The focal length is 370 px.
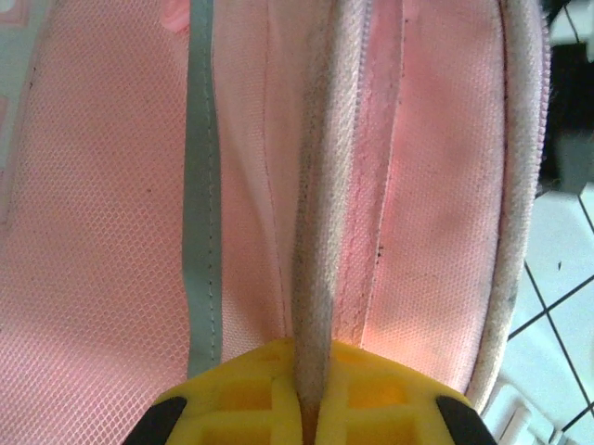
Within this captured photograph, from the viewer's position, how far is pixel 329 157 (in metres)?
0.069

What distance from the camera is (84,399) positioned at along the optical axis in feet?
0.411

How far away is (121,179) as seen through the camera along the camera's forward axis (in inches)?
5.37

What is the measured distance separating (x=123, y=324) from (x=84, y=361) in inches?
0.69

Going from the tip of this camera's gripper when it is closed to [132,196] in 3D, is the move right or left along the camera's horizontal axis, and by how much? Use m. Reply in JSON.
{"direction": "left", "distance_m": 0.062}

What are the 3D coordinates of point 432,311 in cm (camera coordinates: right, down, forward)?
(3.3, 2.1, 8.7)

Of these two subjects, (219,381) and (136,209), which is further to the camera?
(136,209)

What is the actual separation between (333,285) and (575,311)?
397 millimetres

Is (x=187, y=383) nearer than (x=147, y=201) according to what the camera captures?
Yes

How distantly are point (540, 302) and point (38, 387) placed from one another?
389mm

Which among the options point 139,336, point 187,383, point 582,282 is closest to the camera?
point 187,383

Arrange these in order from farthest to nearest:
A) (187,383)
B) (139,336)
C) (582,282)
(582,282), (139,336), (187,383)

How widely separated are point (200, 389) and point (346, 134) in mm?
55

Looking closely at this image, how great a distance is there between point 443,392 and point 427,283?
0.028 m

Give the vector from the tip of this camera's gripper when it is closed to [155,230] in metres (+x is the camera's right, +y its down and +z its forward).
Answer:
(-0.053, -0.032, 0.041)

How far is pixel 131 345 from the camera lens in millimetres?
129

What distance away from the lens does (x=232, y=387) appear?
7.0cm

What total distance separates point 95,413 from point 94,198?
0.076 meters

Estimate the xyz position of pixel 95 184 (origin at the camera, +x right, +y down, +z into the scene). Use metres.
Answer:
(-0.074, -0.015, 0.136)

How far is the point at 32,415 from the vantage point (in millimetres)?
124

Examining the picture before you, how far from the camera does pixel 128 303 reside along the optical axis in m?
0.131

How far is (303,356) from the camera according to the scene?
7.0 centimetres

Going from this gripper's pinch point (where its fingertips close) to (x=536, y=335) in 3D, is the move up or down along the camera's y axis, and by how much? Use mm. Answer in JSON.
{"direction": "down", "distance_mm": 69}

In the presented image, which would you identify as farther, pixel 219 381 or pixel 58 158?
pixel 58 158

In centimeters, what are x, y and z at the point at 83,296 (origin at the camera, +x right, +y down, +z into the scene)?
(-7.6, 2.6, 13.1)

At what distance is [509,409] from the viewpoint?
0.994 ft

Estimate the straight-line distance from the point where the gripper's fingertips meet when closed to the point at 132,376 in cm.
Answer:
7.1
